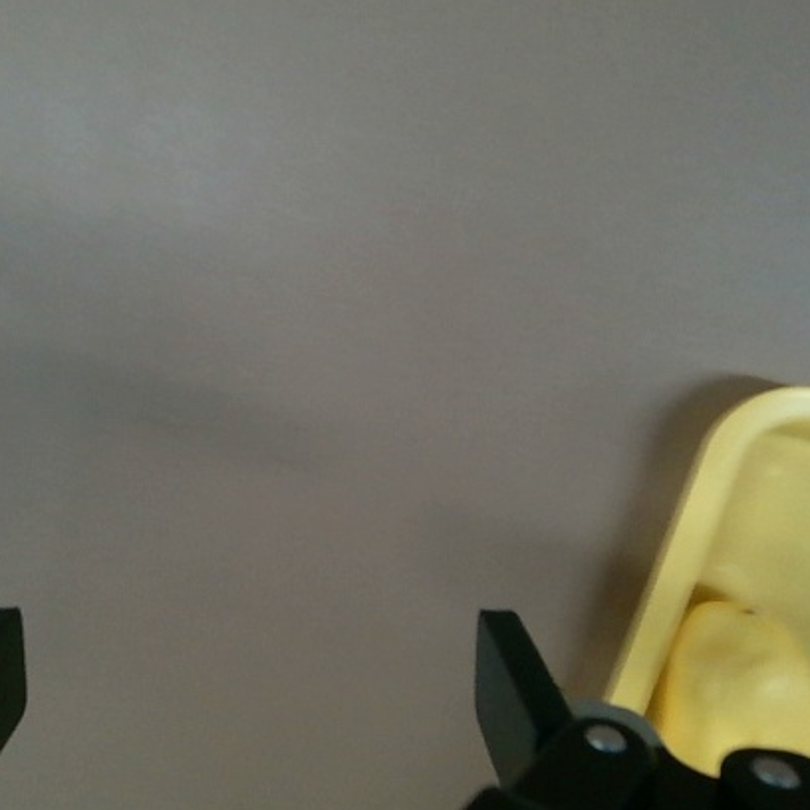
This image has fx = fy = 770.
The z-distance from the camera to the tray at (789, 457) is 12.5 in.
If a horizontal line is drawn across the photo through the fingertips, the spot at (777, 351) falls above it.
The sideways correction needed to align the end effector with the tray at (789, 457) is 8.4 in right.
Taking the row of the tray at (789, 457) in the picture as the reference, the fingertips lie below it.
